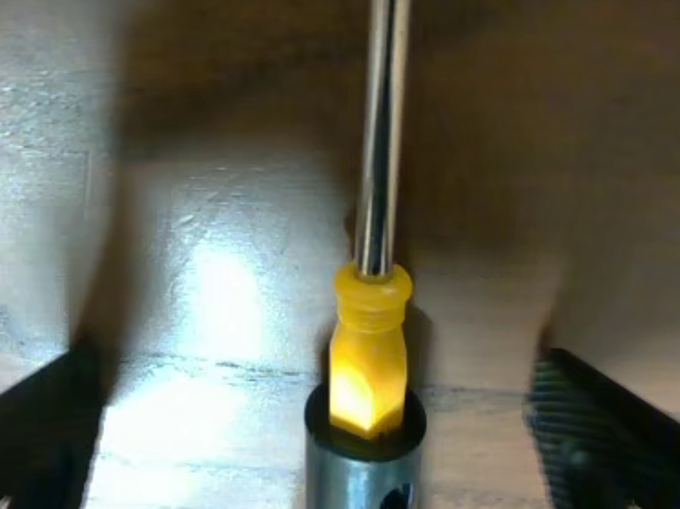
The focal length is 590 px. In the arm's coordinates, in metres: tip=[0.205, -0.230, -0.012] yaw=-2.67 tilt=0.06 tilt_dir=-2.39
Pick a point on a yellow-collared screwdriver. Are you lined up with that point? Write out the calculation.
Yellow-collared screwdriver: at (372, 283)
Going straight down, the gripper lands at: (310, 399)
Gap right in the picture ~ 0.007 m
Gap up in the picture ~ 0.027 m
Picture right, in the arm's axes = (cos(yaw), sin(yaw)) = (cos(-2.67), sin(-2.67)) = (-0.891, -0.454)
Picture up, in the arm's axes = (-sin(yaw), cos(yaw)) = (0.454, -0.891)
Move = gap right * picture right + gap up * picture up = 0.007 * (-0.891, -0.454) + 0.027 * (0.454, -0.891) = (0.006, -0.027) m
Target = tip + move = (0.205, -0.230) + (0.006, -0.027) = (0.211, -0.257) m
Length of the move = sqrt(0.006**2 + (-0.027)**2) = 0.028 m
Lined up (within 0.02 m)? 0.028 >= 0.02, so no
